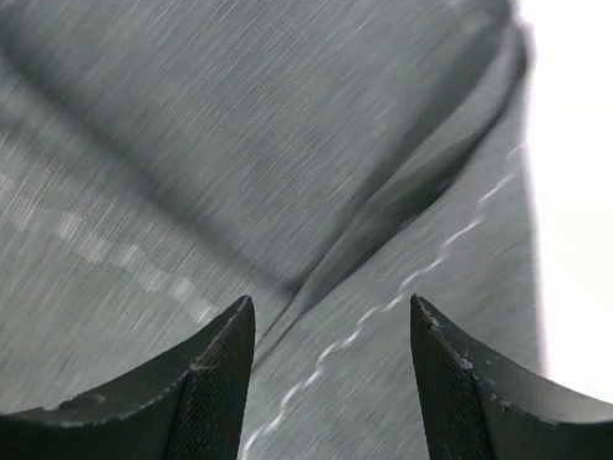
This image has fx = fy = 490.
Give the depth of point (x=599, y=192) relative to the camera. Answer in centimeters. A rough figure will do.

21

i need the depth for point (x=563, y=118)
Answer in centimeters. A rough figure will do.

21

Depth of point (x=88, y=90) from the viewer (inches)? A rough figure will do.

7

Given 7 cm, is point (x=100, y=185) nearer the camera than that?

no

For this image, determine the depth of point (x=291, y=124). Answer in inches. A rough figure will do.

8

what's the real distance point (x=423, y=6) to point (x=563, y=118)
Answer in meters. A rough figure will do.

0.08

